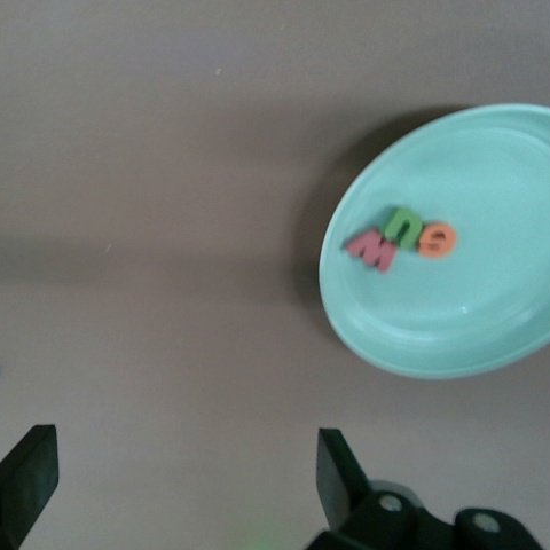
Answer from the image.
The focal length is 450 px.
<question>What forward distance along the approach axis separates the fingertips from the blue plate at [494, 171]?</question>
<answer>around 135 millimeters</answer>
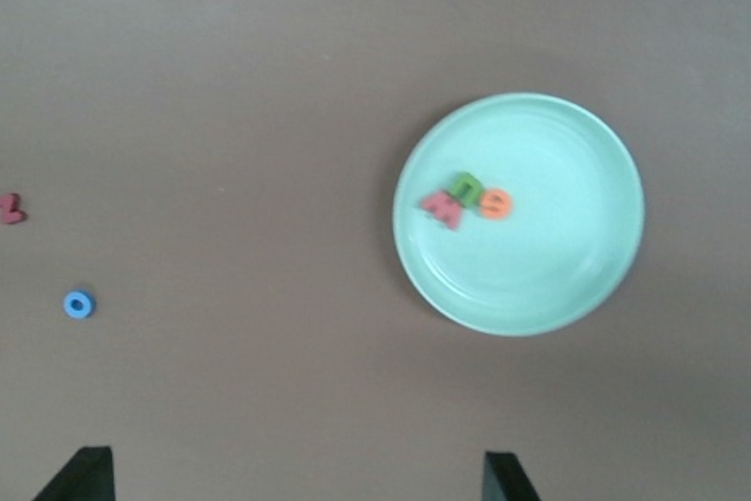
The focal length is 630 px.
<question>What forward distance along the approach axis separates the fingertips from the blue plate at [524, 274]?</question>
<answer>around 375 millimeters</answer>
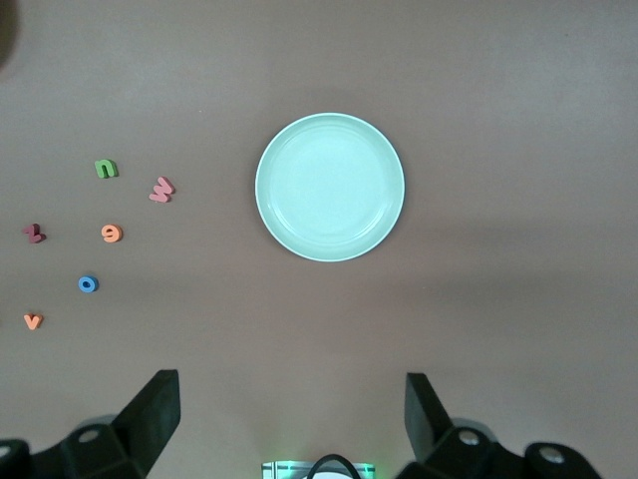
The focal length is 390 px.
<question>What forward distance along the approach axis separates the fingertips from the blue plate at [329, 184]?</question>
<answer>around 382 millimeters</answer>
